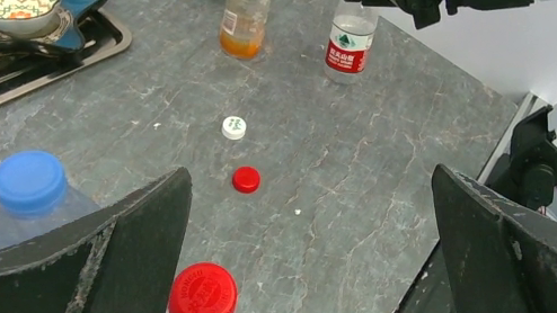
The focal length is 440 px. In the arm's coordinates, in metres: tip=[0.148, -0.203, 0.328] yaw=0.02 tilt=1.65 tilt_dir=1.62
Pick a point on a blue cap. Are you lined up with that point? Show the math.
Blue cap: pixel (31, 184)
Spot straight below the gripper: below the picture
Gap right in the picture ≈ -0.123 m
Gap up in the picture ≈ 0.042 m
Picture right, in the arm's axes = (cos(yaw), sin(yaw)) = (cos(0.02), sin(0.02)) = (1.000, 0.020)
Picture up, in the arm's axes = (-sin(yaw), cos(yaw)) = (-0.020, 1.000)
Move = gap right × picture right + gap up × picture up = -0.123 × (1.000, 0.020) + 0.042 × (-0.020, 1.000) = (-0.124, 0.040) m
Goal = tip + move = (0.148, -0.203) + (-0.124, 0.040) = (0.024, -0.163) m
Distance to move = √((-0.124)² + 0.040²) = 0.130 m
Lined up (within 0.02 m)? 0.130 ≥ 0.02, so no
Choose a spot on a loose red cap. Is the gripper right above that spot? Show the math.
Loose red cap: pixel (246, 179)
Spot straight below the gripper: below the picture
Gap right in the picture ≈ -0.001 m
Gap up in the picture ≈ 0.219 m
Picture right, in the arm's axes = (cos(yaw), sin(yaw)) = (cos(0.02), sin(0.02)) = (1.000, 0.020)
Picture up, in the arm's axes = (-sin(yaw), cos(yaw)) = (-0.020, 1.000)
Move = gap right × picture right + gap up × picture up = -0.001 × (1.000, 0.020) + 0.219 × (-0.020, 1.000) = (-0.005, 0.219) m
Goal = tip + move = (0.148, -0.203) + (-0.005, 0.219) = (0.143, 0.016) m
Distance to move = √((-0.005)² + 0.219²) = 0.219 m
Lined up (within 0.02 m)? 0.219 ≥ 0.02, so no
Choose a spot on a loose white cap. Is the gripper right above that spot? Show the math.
Loose white cap: pixel (233, 127)
Spot straight below the gripper: below the picture
Gap right in the picture ≈ -0.025 m
Gap up in the picture ≈ 0.296 m
Picture right, in the arm's axes = (cos(yaw), sin(yaw)) = (cos(0.02), sin(0.02)) = (1.000, 0.020)
Picture up, in the arm's axes = (-sin(yaw), cos(yaw)) = (-0.020, 1.000)
Move = gap right × picture right + gap up × picture up = -0.025 × (1.000, 0.020) + 0.296 × (-0.020, 1.000) = (-0.031, 0.295) m
Goal = tip + move = (0.148, -0.203) + (-0.031, 0.295) = (0.117, 0.092) m
Distance to move = √((-0.031)² + 0.295²) = 0.297 m
Lined up (within 0.02 m)? 0.297 ≥ 0.02, so no
